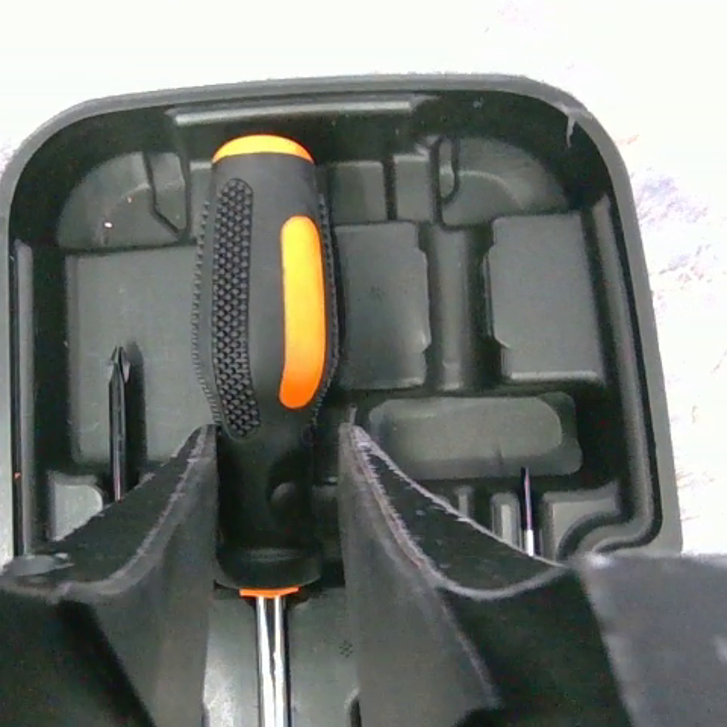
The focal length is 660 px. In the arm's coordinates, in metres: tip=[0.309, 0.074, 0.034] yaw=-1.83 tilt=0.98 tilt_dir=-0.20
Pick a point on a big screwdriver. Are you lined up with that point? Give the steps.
Big screwdriver: pixel (264, 332)
Spot straight below the gripper: (281, 441)
Gap right in the image ~ -0.001 m
Gap up in the image ~ 0.022 m
Image right, in the arm's axes = (cos(yaw), sin(yaw)) = (cos(-1.83), sin(-1.83)) = (-0.256, -0.967)
Image up, in the arm's axes = (-sin(yaw), cos(yaw)) = (0.967, -0.256)
Move = gap right * image right + gap up * image up = -0.001 * (-0.256, -0.967) + 0.022 * (0.967, -0.256) = (0.022, -0.005) m
New position = tip + move = (0.309, 0.074) + (0.022, -0.005) = (0.331, 0.069) m
Distance to move = sqrt(0.022**2 + (-0.005)**2) = 0.023 m
Lined up (within 0.02 m)? 0.023 >= 0.02, so no
